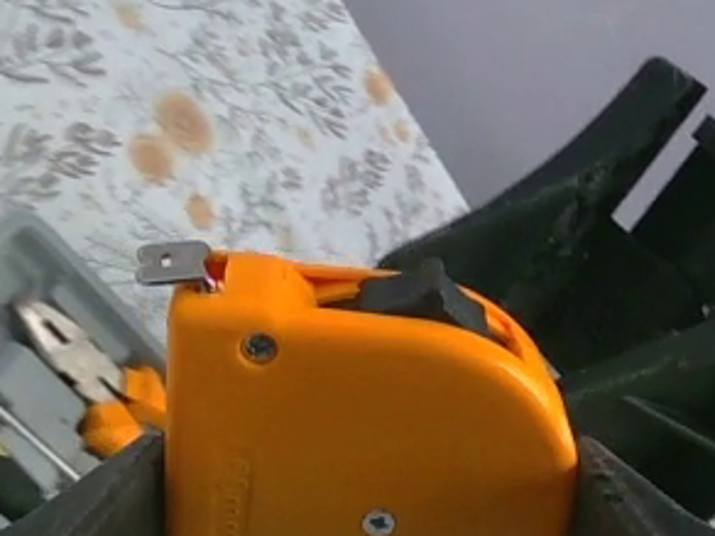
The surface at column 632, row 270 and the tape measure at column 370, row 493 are 20 cm apart.
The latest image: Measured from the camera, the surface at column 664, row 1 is 71 cm away.
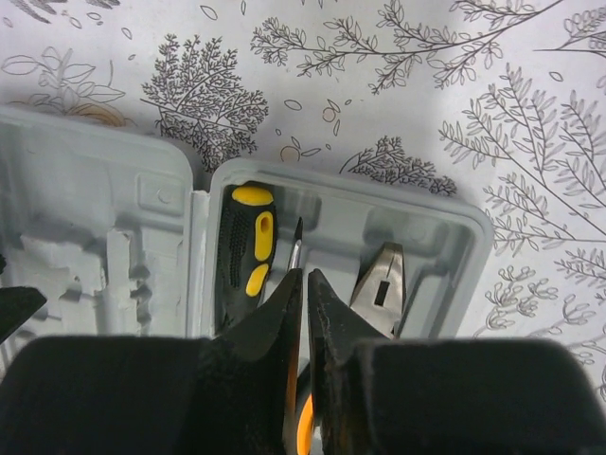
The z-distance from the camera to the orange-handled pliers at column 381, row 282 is 17 cm.
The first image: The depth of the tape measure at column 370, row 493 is 12 cm.
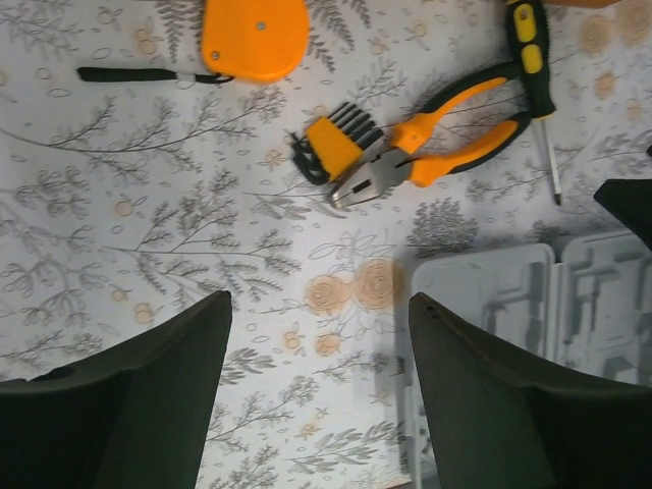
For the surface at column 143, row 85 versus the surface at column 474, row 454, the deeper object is the surface at column 143, row 85.
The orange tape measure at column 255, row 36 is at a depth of 22 cm.
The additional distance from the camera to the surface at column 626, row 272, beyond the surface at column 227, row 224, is 9 cm.
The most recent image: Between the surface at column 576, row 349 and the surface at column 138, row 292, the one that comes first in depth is the surface at column 138, row 292.
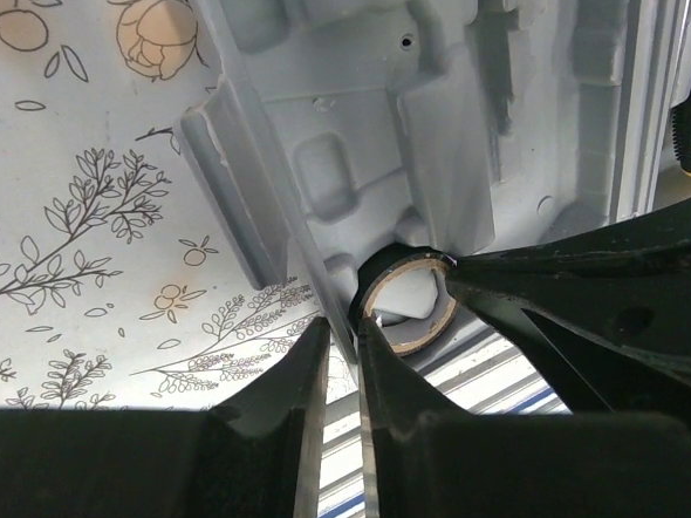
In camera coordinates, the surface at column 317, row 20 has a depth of 10 cm.
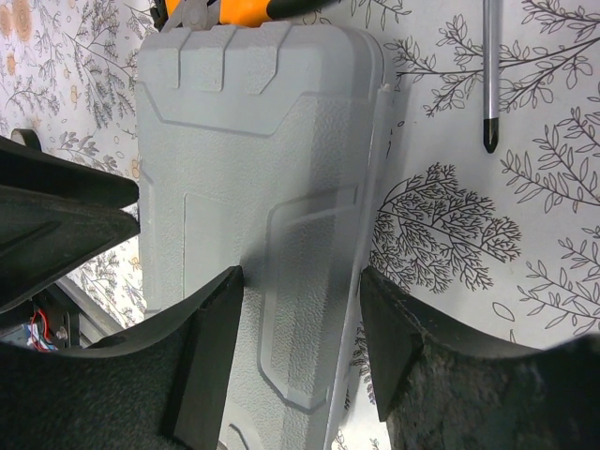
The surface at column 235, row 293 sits 13 cm from the camera.
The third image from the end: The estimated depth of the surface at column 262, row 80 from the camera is 23 cm.
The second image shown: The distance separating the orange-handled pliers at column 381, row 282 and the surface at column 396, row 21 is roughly 11 cm.
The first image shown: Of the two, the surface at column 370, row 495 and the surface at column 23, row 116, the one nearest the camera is the surface at column 370, row 495.
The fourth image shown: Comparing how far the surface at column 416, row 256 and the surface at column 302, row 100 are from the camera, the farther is the surface at column 416, row 256.
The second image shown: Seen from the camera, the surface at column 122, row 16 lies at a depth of 16 cm.
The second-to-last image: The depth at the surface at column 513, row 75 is 13 cm.
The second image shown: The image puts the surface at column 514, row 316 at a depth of 19 cm.
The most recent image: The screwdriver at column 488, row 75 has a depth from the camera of 13 cm.
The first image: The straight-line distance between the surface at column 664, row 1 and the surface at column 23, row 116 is 47 cm.
